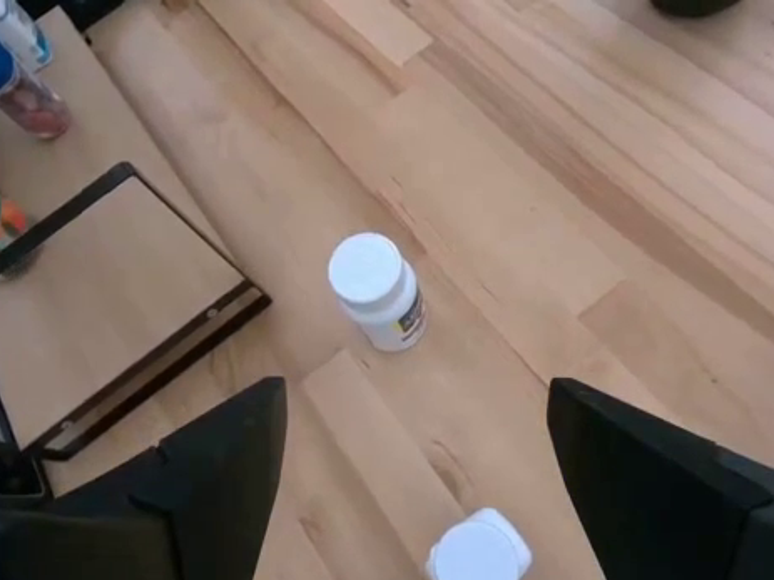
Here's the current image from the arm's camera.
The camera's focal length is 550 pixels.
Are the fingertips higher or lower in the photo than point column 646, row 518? In the photo, the fingertips appear higher than point column 646, row 518.
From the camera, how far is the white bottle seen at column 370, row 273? Approximately 30.9 centimeters.
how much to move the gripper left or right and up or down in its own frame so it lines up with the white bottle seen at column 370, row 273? Go 1.2 centimeters left and 3.5 centimeters down.
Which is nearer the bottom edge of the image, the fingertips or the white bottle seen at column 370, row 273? The fingertips are nearer the bottom of the image than the white bottle seen at column 370, row 273.
